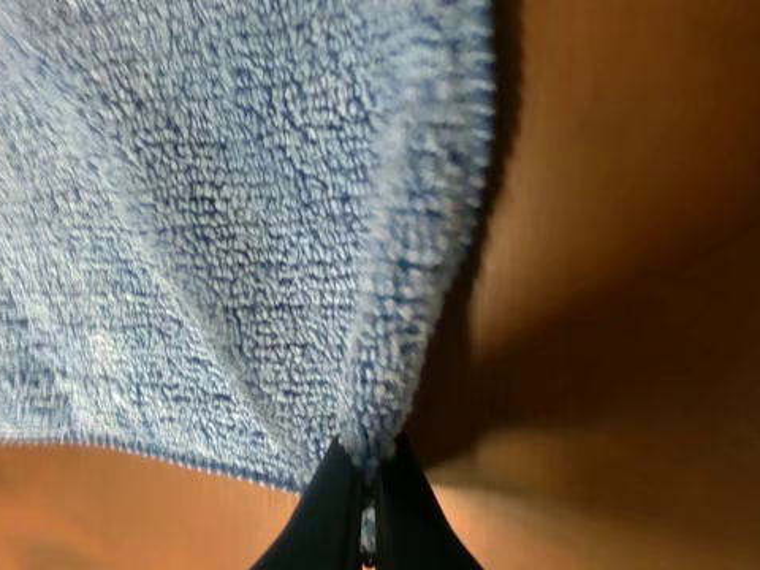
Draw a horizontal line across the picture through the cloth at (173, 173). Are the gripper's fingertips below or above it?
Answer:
Below.
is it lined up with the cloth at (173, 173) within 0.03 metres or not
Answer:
No.
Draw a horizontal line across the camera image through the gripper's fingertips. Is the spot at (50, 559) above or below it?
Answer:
Below.
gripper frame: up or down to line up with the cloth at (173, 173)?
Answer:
Up.
